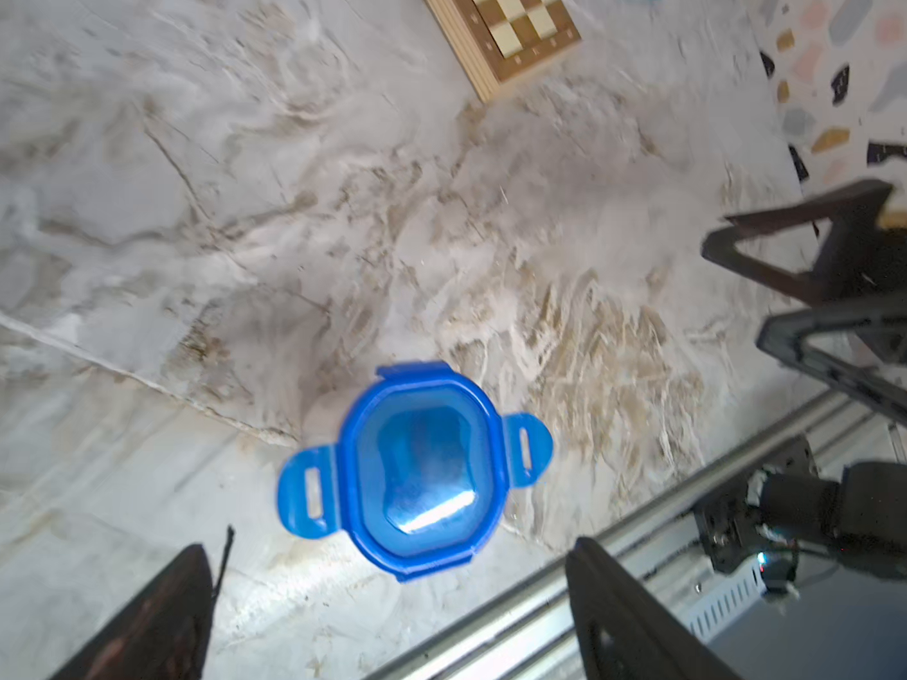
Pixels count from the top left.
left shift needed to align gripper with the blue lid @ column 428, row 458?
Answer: Nope.
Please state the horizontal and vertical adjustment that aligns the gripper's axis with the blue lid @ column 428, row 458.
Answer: 1.5 cm right and 5.3 cm down.
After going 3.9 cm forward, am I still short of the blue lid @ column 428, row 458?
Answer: Yep.
